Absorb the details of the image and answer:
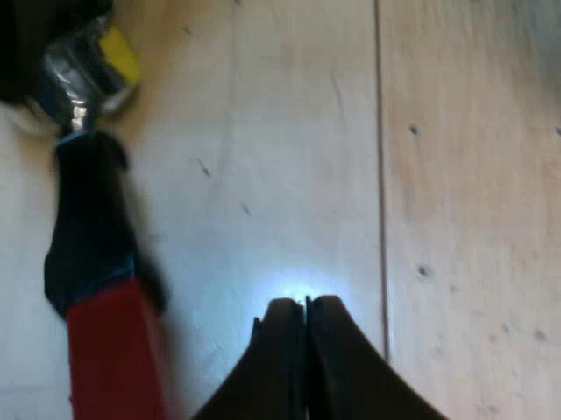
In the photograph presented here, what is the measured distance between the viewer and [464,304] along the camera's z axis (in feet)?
0.747

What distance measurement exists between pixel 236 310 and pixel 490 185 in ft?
0.421

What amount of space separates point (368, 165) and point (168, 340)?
118mm

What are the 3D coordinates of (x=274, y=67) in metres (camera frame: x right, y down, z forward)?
(-0.006, -0.077, 0.263)

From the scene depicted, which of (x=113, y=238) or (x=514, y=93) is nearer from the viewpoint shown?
(x=113, y=238)

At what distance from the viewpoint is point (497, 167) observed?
0.247 m

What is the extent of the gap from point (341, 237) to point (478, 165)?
7.3 centimetres

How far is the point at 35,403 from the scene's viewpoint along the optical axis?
213 mm

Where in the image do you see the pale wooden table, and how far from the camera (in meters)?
(289, 157), 0.248 meters

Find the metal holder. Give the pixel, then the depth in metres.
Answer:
[83,73], 0.229 metres

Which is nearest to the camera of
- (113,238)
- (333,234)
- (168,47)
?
(113,238)

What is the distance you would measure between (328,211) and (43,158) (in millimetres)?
133

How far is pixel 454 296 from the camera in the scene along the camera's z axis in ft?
0.750

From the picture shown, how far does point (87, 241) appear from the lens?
0.686ft

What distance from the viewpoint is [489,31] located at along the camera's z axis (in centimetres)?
27.0

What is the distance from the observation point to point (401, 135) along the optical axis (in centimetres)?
25.2

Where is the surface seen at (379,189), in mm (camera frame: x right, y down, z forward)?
(42, -16, 243)

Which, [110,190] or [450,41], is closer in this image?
[110,190]

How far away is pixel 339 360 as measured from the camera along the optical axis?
0.088 meters
